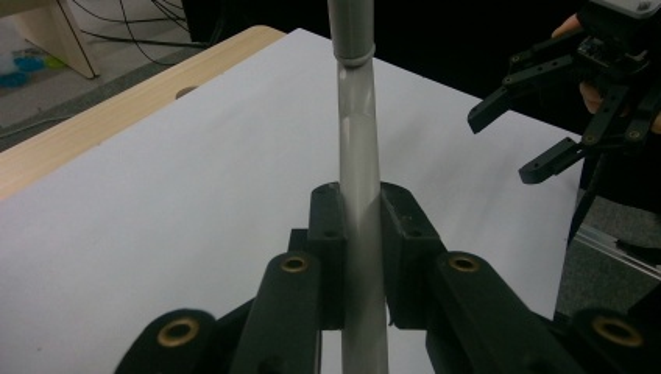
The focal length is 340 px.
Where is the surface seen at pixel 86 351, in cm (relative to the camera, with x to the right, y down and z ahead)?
(-18.5, 12.5, 25.4)

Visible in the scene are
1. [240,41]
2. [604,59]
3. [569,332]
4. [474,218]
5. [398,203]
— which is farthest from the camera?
[240,41]

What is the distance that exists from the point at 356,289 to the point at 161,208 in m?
0.310

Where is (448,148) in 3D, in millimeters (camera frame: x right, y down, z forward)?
(155, -51, 447)

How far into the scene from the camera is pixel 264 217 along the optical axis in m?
0.349

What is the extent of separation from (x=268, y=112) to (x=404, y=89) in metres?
0.217

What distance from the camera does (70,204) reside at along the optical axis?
0.334 m

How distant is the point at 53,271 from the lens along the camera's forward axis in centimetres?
29.0

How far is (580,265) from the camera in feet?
3.307

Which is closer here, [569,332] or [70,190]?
[569,332]

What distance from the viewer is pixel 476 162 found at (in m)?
0.436

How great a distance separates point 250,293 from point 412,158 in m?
0.254

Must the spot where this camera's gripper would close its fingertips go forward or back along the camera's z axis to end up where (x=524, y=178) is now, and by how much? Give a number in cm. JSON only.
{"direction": "forward", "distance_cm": 14.2}

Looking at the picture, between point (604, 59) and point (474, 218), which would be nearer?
point (604, 59)

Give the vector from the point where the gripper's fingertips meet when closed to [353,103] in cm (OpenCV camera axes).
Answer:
(-0.1, -3.9, 1.3)

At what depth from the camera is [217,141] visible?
41.2 centimetres

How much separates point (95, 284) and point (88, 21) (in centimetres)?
219.8

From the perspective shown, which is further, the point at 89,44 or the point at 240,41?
the point at 89,44

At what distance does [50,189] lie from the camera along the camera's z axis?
0.344 m

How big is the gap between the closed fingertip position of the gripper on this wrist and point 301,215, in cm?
24.5

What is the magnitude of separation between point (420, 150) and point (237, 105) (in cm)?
25.2

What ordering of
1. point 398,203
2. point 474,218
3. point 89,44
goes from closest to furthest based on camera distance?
point 398,203
point 474,218
point 89,44

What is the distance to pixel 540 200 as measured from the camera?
1.328 ft

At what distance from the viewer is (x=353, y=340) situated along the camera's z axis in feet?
0.291

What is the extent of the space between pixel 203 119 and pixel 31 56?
1.756 metres

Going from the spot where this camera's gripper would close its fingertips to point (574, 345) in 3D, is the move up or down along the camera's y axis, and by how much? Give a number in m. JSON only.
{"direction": "down", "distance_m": 0.019}

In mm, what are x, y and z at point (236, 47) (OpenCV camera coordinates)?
(-164, -242, 584)
